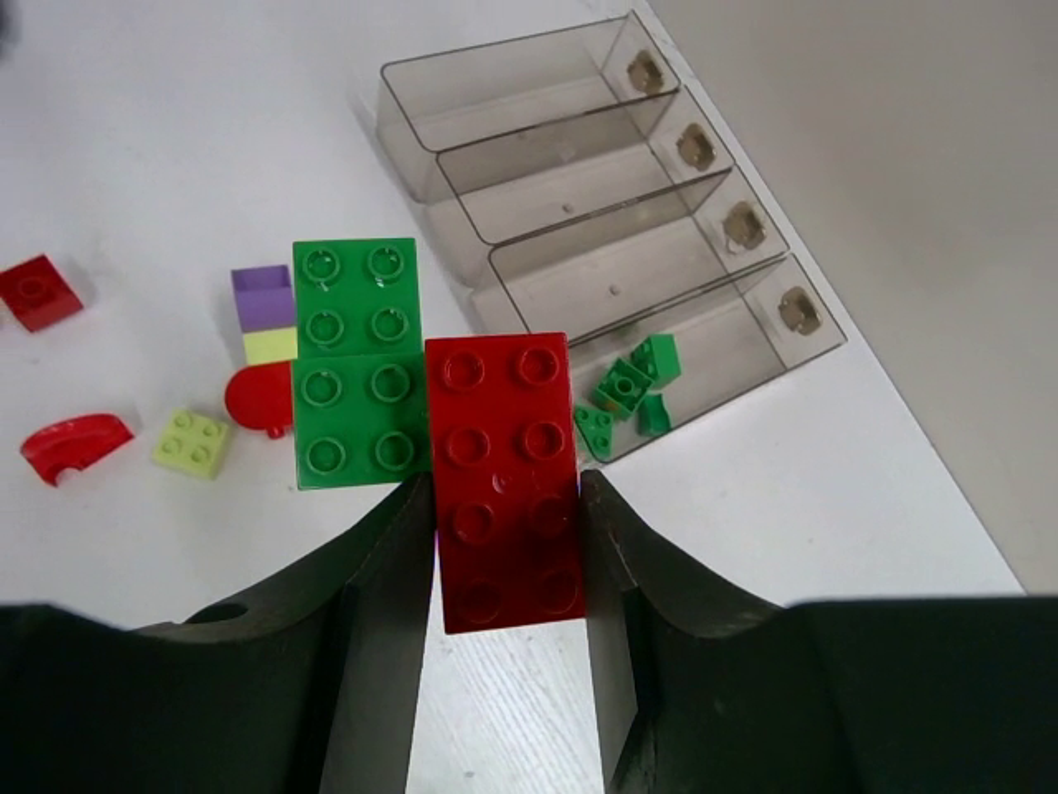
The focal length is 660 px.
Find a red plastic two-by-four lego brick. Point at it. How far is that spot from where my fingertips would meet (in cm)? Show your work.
Where the fingertips would meet: at (509, 486), depth ~ 14.9 cm
Red plastic two-by-four lego brick: at (501, 412), depth ~ 14.2 cm
Ahead = object depth - fingertip depth = 14.2 - 14.9 = -0.7 cm
Right of the fingertips ~ -0.1 cm
Down from the fingertips ~ -1.7 cm
Straight-line distance = sqrt(ahead**2 + right**2 + down**2) = sqrt((-0.7)**2 + (-0.1)**2 + (-1.7)**2) = 1.8 cm
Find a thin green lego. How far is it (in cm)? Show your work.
Position in the image: (655, 356)
Edge pixels: (645, 341), (678, 377)
Size in the image = sqrt((678 - 645)**2 + (377 - 341)**2) = 49 px
Physical size ~ 3.4 cm
Depth = focal length * physical size / size in the image = 660 * 3.4 / 49 = 45.8 cm
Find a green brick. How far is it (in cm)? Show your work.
Position in the image: (361, 422)
Edge pixels: (357, 355), (364, 484)
Size in the image = sqrt((364 - 357)**2 + (484 - 355)**2) = 129 px
Physical size ~ 3.1 cm
Depth = focal length * physical size / size in the image = 660 * 3.1 / 129 = 15.9 cm
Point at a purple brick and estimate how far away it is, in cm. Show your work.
Position in the image: (262, 290)
Edge pixels: (259, 266), (268, 329)
Size in the image = sqrt((268 - 259)**2 + (329 - 266)**2) = 64 px
Physical size ~ 3.7 cm
Depth = focal length * physical size / size in the image = 660 * 3.7 / 64 = 38.2 cm
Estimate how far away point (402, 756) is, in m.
0.101
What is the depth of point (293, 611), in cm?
7.5
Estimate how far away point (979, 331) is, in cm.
48.5
